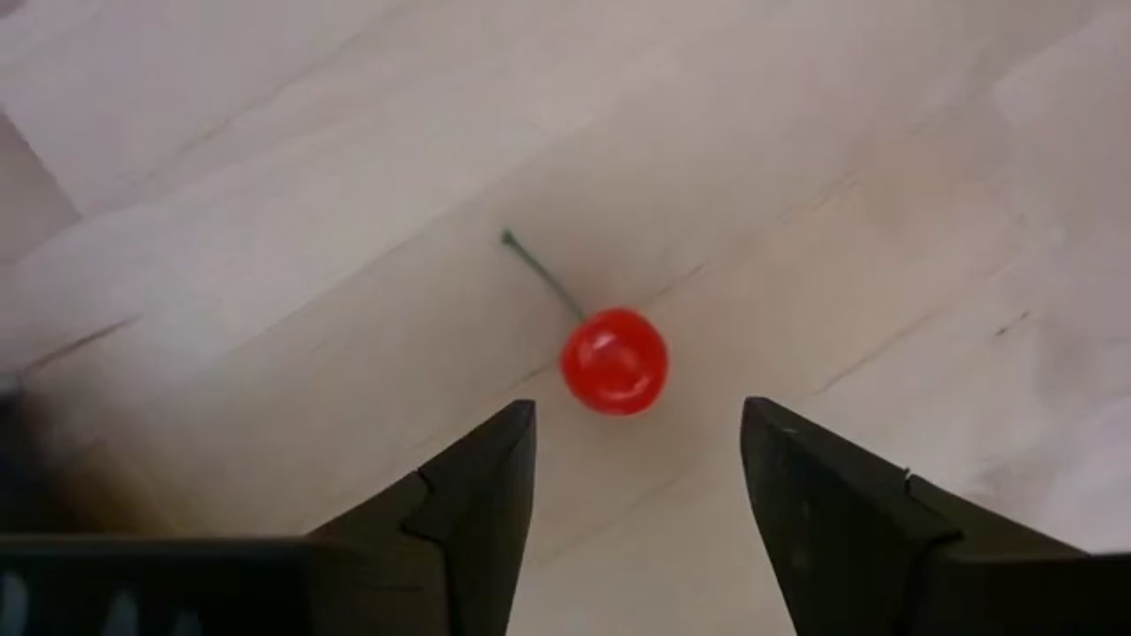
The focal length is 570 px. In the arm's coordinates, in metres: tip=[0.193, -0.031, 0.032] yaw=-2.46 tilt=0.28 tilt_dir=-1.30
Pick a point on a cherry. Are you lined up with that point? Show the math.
Cherry: pixel (615, 361)
Going straight down, the gripper lands at: (604, 398)
Offset right in the image ≈ 0.003 m
Offset up in the image ≈ 0.008 m
Image right, in the arm's axes = (cos(yaw), sin(yaw)) = (cos(-2.46), sin(-2.46)) = (-0.777, -0.630)
Image up, in the arm's axes = (-sin(yaw), cos(yaw)) = (0.630, -0.777)
Move = offset right · image right + offset up · image up = 0.003 · (-0.777, -0.630) + 0.008 · (0.630, -0.777) = (0.003, -0.008) m
New position = tip + move = (0.193, -0.031) + (0.003, -0.008) = (0.196, -0.039) m
Length of the move = √(0.003² + (-0.008)²) = 0.009 m
Lined up (within 0.02 m)? 0.009 < 0.02, so yes
